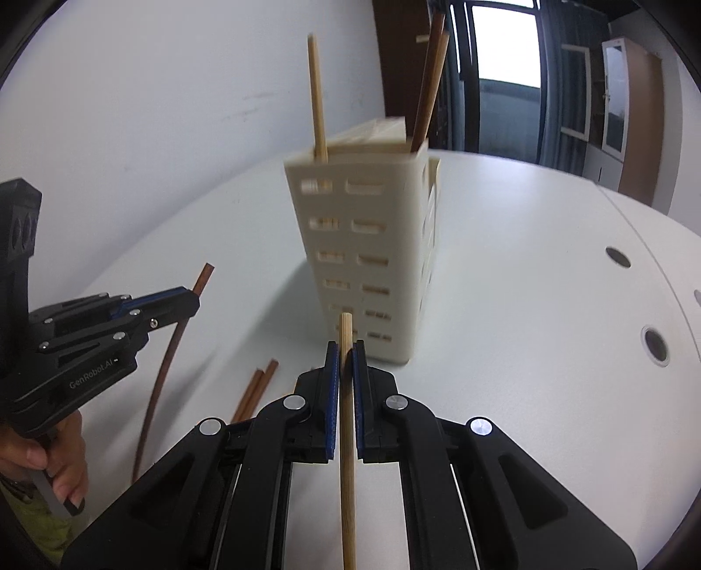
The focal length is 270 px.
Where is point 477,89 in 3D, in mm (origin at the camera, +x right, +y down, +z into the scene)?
(1409, -2198, 2112)

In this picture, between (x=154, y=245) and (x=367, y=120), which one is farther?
(x=367, y=120)

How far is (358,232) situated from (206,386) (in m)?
0.196

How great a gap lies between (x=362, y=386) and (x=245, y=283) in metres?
0.279

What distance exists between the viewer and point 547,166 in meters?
2.118

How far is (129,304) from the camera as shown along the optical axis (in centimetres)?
11.0

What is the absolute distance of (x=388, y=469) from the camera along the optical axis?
0.151 meters

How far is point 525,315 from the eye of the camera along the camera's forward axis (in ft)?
0.765

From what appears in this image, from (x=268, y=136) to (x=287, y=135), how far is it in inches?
4.90

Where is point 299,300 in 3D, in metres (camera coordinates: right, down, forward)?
(-0.056, 0.012, 0.292)

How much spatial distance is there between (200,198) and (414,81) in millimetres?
1883

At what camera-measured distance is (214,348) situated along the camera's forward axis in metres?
0.249

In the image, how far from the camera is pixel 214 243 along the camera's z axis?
426 millimetres

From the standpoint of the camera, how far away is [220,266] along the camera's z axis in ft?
1.202

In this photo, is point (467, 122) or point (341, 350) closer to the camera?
point (341, 350)

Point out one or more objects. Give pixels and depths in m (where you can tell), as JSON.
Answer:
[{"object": "counter", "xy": [526, 285], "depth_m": 0.264}, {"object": "pale chopstick", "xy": [345, 333]}]

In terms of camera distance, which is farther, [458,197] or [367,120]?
[367,120]

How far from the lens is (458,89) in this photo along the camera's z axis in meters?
2.153
